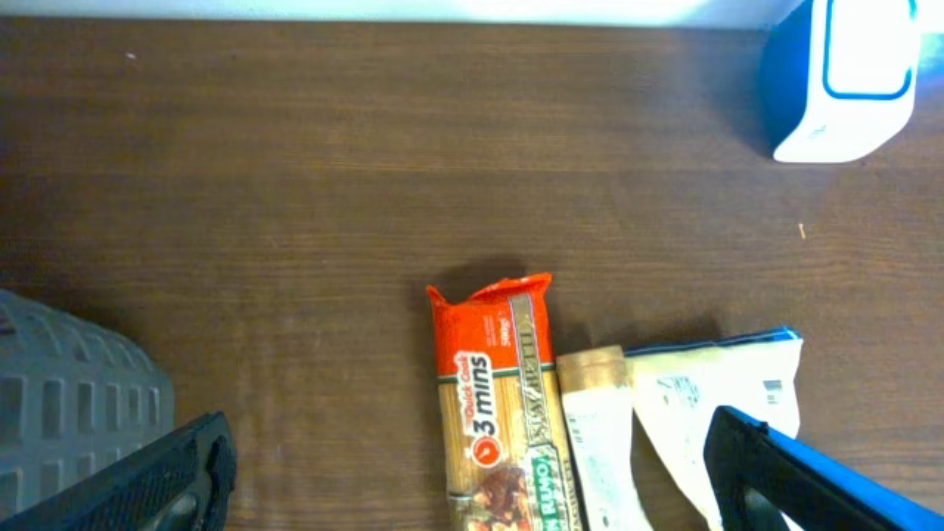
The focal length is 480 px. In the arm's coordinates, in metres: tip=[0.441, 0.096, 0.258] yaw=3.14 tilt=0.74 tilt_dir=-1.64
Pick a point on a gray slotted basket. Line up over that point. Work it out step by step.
Gray slotted basket: at (86, 391)
Going straight down, the gripper lands at: (449, 412)
Gap right in the picture ≈ -0.183 m
Gap up in the picture ≈ 0.009 m
Picture right, in the arm's axes = (cos(yaw), sin(yaw)) = (cos(3.14), sin(3.14)) = (-1.000, 0.002)
Picture up, in the arm's axes = (-sin(yaw), cos(yaw)) = (-0.002, -1.000)
Move = gap right × picture right + gap up × picture up = -0.183 × (-1.000, 0.002) + 0.009 × (-0.002, -1.000) = (0.183, -0.009) m
Goal = tip + move = (0.441, 0.096) + (0.183, -0.009) = (0.624, 0.087) m
Distance to move = √(0.183² + (-0.009)²) = 0.183 m
Lined up before the move (within 0.02 m)? 0.183 ≥ 0.02, so no
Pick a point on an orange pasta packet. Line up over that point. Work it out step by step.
Orange pasta packet: at (509, 472)
Going straight down, the gripper lands at: (449, 412)
Gap right in the picture ≈ 0.040 m
Gap up in the picture ≈ -0.038 m
Picture right, in the arm's axes = (cos(yaw), sin(yaw)) = (cos(3.14), sin(3.14)) = (-1.000, 0.002)
Picture up, in the arm's axes = (-sin(yaw), cos(yaw)) = (-0.002, -1.000)
Move = gap right × picture right + gap up × picture up = 0.040 × (-1.000, 0.002) + (-0.038) × (-0.002, -1.000) = (-0.040, 0.038) m
Goal = tip + move = (0.441, 0.096) + (-0.040, 0.038) = (0.401, 0.134) m
Distance to move = √((-0.040)² + 0.038²) = 0.055 m
Lined up before the move (within 0.02 m)? 0.055 ≥ 0.02, so no
